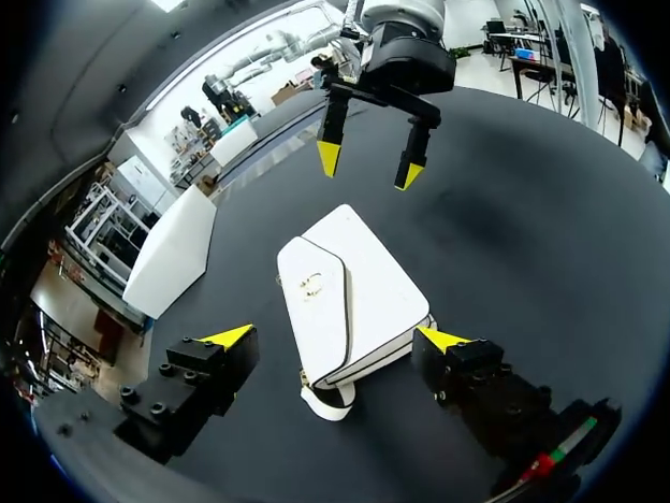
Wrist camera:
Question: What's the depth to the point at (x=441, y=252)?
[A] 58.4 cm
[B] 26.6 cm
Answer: B

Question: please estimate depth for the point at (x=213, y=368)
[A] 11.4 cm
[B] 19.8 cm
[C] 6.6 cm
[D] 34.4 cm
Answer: C

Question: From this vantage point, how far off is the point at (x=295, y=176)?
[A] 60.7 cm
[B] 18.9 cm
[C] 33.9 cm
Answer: A

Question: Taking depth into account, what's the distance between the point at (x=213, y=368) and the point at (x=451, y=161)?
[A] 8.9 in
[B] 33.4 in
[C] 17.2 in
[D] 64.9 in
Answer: C

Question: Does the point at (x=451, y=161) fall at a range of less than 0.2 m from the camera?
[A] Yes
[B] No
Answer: B

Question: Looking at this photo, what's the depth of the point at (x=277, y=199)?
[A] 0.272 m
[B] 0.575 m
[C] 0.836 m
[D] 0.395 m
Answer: B

